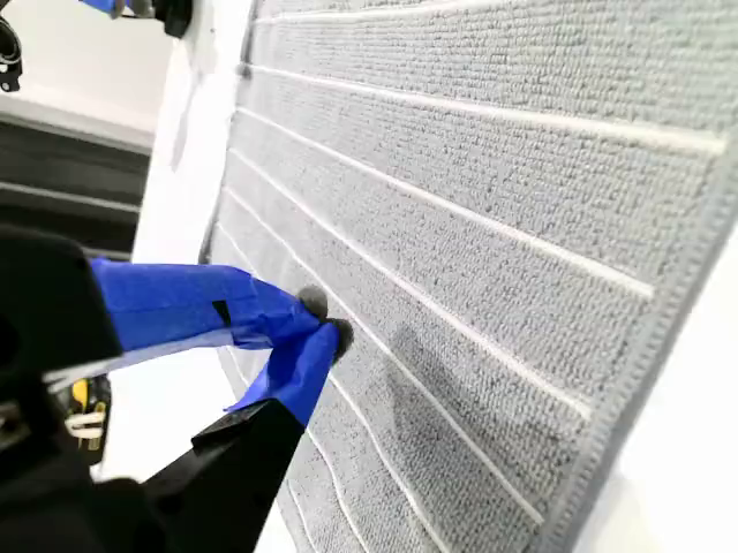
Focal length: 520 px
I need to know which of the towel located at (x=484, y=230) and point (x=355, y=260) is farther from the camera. point (x=355, y=260)
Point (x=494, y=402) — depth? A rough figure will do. 5 inches
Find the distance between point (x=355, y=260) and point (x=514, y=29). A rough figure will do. 3 inches
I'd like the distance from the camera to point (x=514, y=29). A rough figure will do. 5 inches
